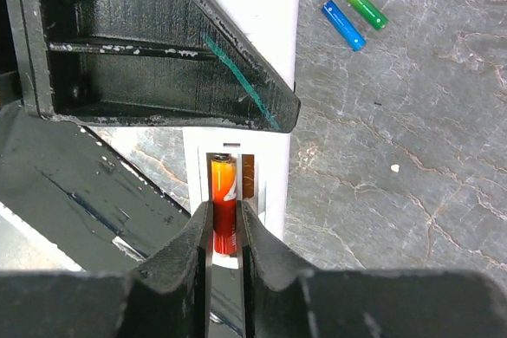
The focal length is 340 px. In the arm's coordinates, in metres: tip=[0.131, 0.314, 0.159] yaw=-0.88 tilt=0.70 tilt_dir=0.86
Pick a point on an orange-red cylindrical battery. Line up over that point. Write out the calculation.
Orange-red cylindrical battery: at (223, 164)
Where the gripper would land: (223, 208)
Gap right in the image ≈ 0.001 m
Gap up in the image ≈ 0.022 m
Image right, in the arm's axes = (cos(yaw), sin(yaw)) = (cos(-0.88), sin(-0.88)) = (0.637, -0.771)
Image up, in the arm's axes = (-sin(yaw), cos(yaw)) = (0.771, 0.637)
Move = gap right · image right + gap up · image up = 0.001 · (0.637, -0.771) + 0.022 · (0.771, 0.637) = (0.018, 0.013) m
Goal = tip + move = (0.131, 0.314) + (0.018, 0.013) = (0.149, 0.327) m
Length of the move = √(0.018² + 0.013²) = 0.022 m
Already lined up (within 0.02 m)? 0.022 ≥ 0.02, so no
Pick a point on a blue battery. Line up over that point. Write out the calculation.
Blue battery: at (330, 10)
Where the gripper would land: (223, 208)
Gap right in the image ≈ 0.062 m
Gap up in the image ≈ 0.113 m
Image right, in the arm's axes = (cos(yaw), sin(yaw)) = (cos(-0.88), sin(-0.88)) = (0.637, -0.771)
Image up, in the arm's axes = (-sin(yaw), cos(yaw)) = (0.771, 0.637)
Move = gap right · image right + gap up · image up = 0.062 · (0.637, -0.771) + 0.113 · (0.771, 0.637) = (0.127, 0.024) m
Goal = tip + move = (0.131, 0.314) + (0.127, 0.024) = (0.258, 0.338) m
Length of the move = √(0.127² + 0.024²) = 0.129 m
Already lined up (within 0.02 m)? 0.129 ≥ 0.02, so no
